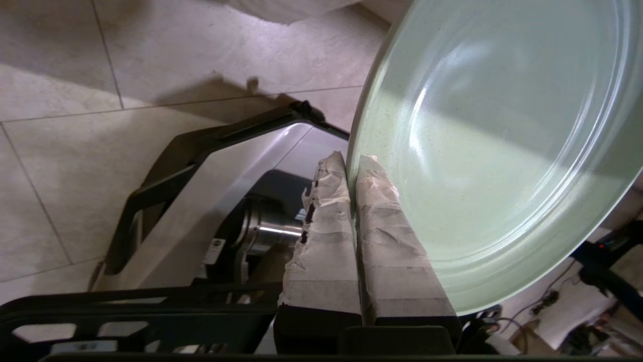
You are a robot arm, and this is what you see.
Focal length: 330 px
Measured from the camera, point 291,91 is 0.74 m away.
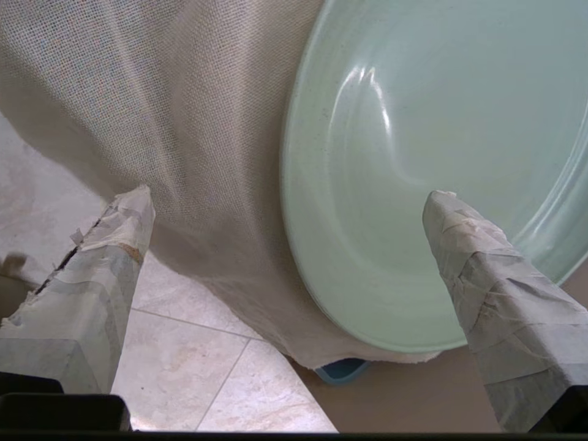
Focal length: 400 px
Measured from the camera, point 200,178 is 0.15 m away.
